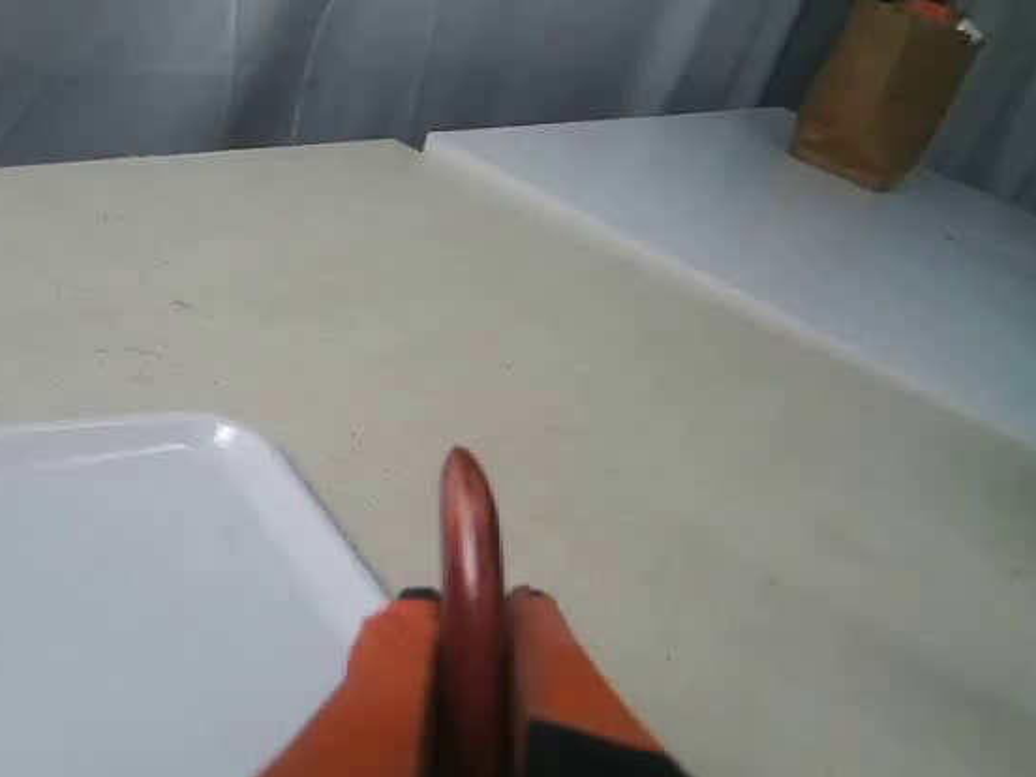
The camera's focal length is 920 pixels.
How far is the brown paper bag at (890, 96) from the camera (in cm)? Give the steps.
Physical span ≈ 18.1 cm
Endpoints: (825, 64), (939, 121)
Span in pixels = √((939 - 825)² + (121 - 64)²) = 127 px
Distance = focal length × physical span / span in pixels = 920 × 18.1 / 127 = 131.1 cm
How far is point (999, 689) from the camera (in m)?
0.408
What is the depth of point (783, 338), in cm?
72.6
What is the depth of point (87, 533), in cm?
31.6
